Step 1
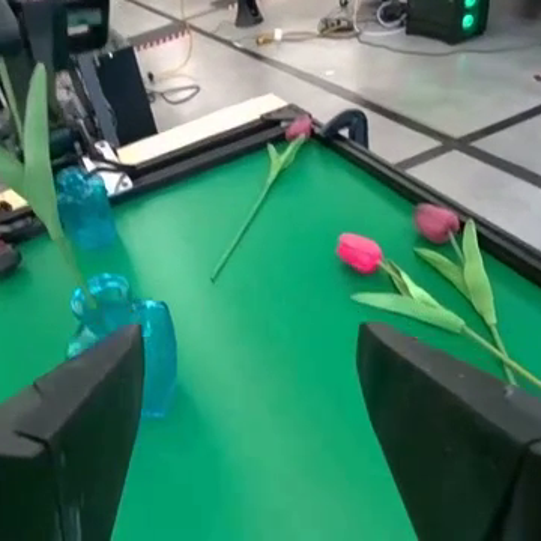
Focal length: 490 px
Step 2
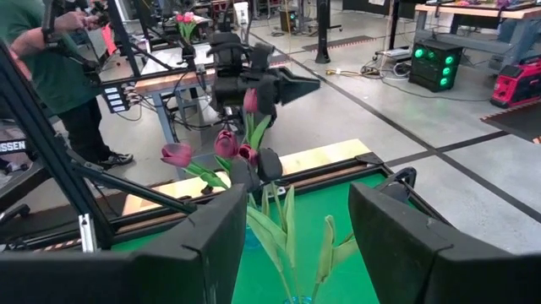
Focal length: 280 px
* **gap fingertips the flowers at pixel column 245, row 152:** 0.265 metres
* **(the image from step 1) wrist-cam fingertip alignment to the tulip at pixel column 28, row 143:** 0.122 metres left, 0.019 metres up
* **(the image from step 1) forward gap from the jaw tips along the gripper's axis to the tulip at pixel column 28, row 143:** 0.227 metres
